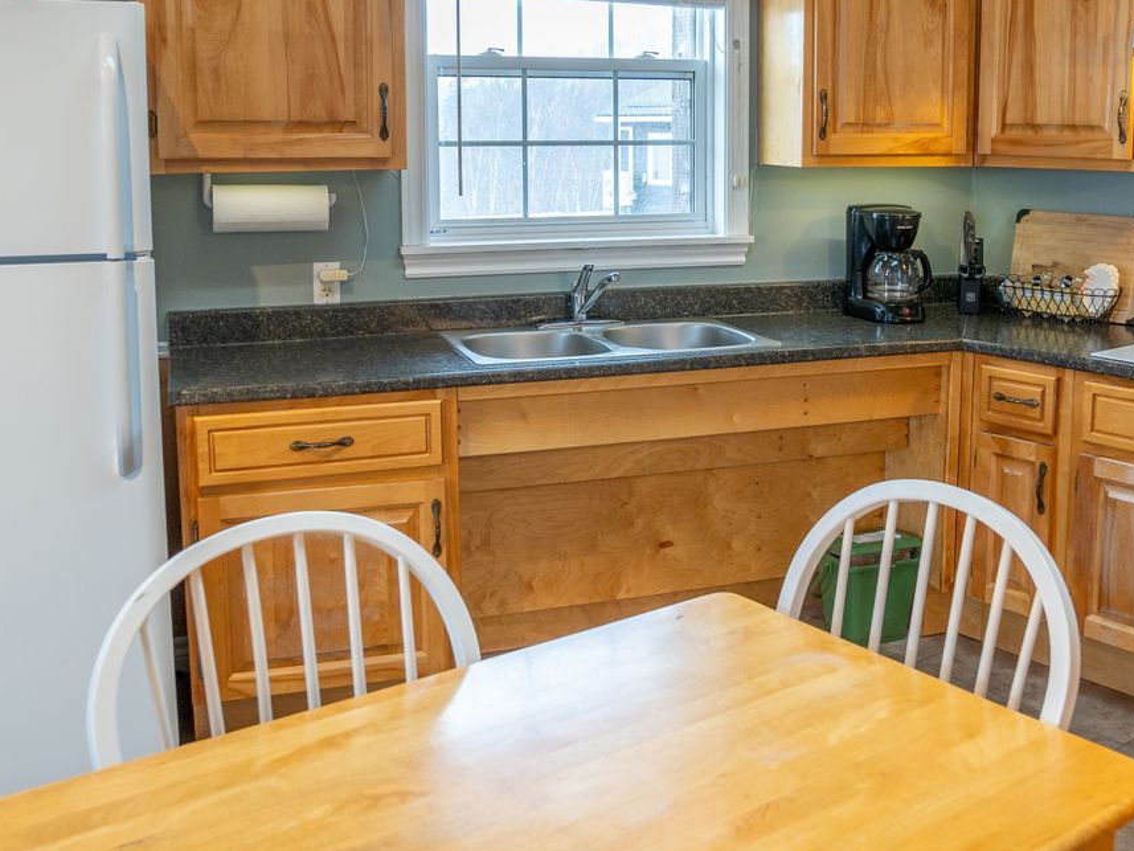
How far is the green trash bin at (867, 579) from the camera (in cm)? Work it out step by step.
Endpoints: (866, 530), (866, 644)
Physical span ≈ 30.2 cm
Span in the image = 644 − 530 = 114 px
Focal length ≈ 1330 px
Depth = focal length × physical span / span in the image = 1330 × 30.2 / 114 = 352.3 cm
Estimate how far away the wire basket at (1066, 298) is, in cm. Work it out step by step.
Endpoints: (996, 292), (1117, 298)
Physical span ≈ 34.7 cm
Span in the image = √((1117 − 996)² + (298 − 292)²) = 121 px
Depth = focal length × physical span / span in the image = 1330 × 34.7 / 121 = 381.4 cm
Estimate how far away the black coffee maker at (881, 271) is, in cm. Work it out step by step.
Endpoints: (884, 204), (884, 323)
Physical span ≈ 33.9 cm
Span in the image = 323 − 204 = 119 px
Depth = focal length × physical span / span in the image = 1330 × 33.9 / 119 = 378.9 cm
